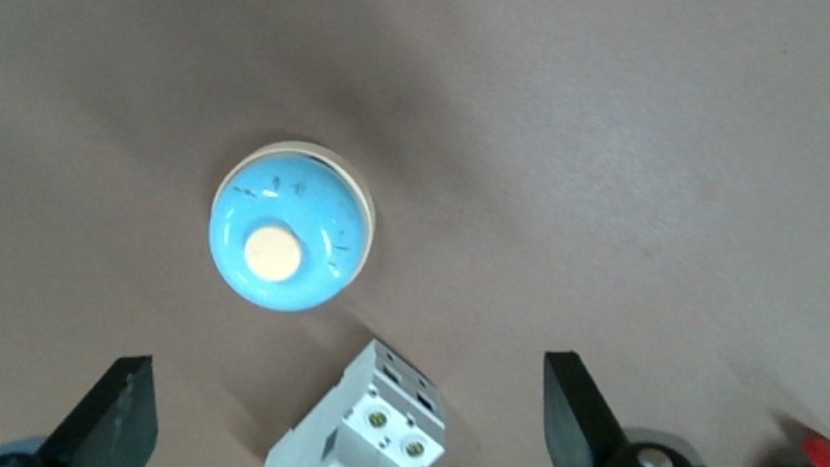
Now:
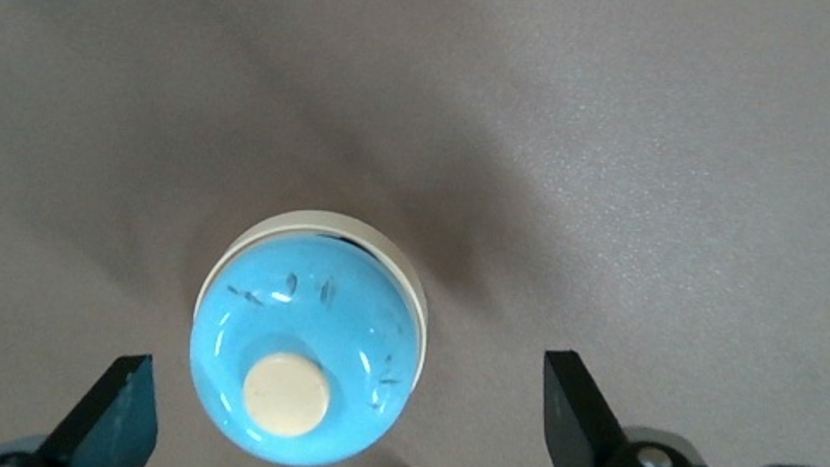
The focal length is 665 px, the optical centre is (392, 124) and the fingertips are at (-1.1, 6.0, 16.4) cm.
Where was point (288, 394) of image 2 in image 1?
[274, 253]
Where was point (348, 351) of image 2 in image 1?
[313, 227]
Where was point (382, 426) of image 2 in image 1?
[339, 283]
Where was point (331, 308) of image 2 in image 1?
[302, 199]
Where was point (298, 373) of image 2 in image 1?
[281, 239]
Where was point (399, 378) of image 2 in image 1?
[349, 247]
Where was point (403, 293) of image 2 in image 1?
[354, 193]
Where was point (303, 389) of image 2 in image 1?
[284, 250]
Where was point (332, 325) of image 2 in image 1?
[303, 211]
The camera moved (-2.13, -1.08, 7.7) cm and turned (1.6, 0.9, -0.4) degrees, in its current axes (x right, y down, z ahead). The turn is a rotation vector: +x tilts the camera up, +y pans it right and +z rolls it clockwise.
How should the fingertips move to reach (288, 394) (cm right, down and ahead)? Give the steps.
In image 1: (274, 253)
Lens distortion: small
Without the rotation = (274, 253) rotated by (-1.6, -0.9, 0.4) degrees = (261, 272)
Parallax in y = 272 − 394 = -122 px
Pixels from centre = 272 − 124 = 148 px
Depth = (focal length × move down − pixels from centre × move ahead) ÷ parallax = (665 × (-1.08) − 148 × 7.7) ÷ (-122) = (-718.2 − 1139.6) ÷ (-122) = -1857.8 ÷ (-122) = 15.2 cm
Right of the camera = (x − centre x) × depth ÷ focal length = (288 − 392) × 15.2 ÷ 665 = -2.4 cm
Down from the camera = (y − centre y) × depth ÷ focal length = (394 − 124) × 15.2 ÷ 665 = 6.2 cm
Offset = (right, down, depth) − fingertips = (-2.4, 6.2, 15.2) − (-1.1, 6.0, 16.4) = (-1.3, 0.2, -1.2) cm
Between the fingers? yes
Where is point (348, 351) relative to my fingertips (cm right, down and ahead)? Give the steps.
In image 1: (313, 227)
Lens distortion: small
Without the rotation = (313, 227) rotated by (-1.6, -0.9, 0.4) degrees = (301, 246)
Parallax in y = 246 − 351 = -105 px
Pixels from centre = 246 − 124 = 122 px
Depth = (focal length × move down − pixels from centre × move ahead) ÷ parallax = (665 × (-1.08) − 122 × 7.7) ÷ (-105) = (-718.2 − 939.4) ÷ (-105) = -1657.6 ÷ (-105) = 15.8 cm
Right of the camera = (x − centre x) × depth ÷ focal length = (348 − 392) × 15.8 ÷ 665 = -1.0 cm
Down from the camera = (y − centre y) × depth ÷ focal length = (351 − 124) × 15.8 ÷ 665 = 5.4 cm
Offset = (right, down, depth) − fingertips = (-1.0, 5.4, 15.8) − (-1.1, 6.0, 16.4) = (0.1, -0.6, -0.6) cm
Between the fingers? yes
